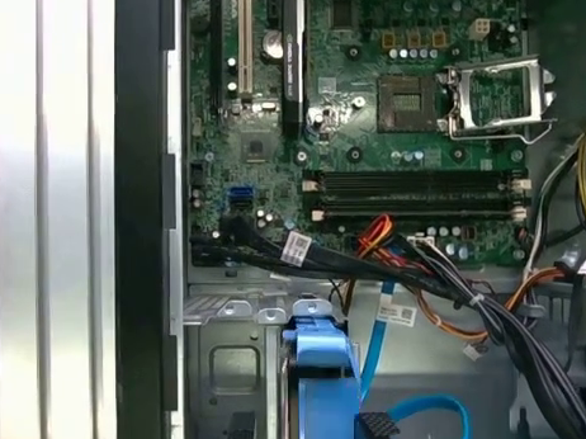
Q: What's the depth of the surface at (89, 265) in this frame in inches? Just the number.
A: 14.9
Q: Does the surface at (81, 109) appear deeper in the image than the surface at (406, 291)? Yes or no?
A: Yes.
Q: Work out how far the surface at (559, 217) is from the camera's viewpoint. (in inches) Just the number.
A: 15.1
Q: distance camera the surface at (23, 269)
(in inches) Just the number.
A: 14.8
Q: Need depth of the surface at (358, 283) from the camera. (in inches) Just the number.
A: 15.0
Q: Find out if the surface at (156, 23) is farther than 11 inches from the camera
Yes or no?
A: No.
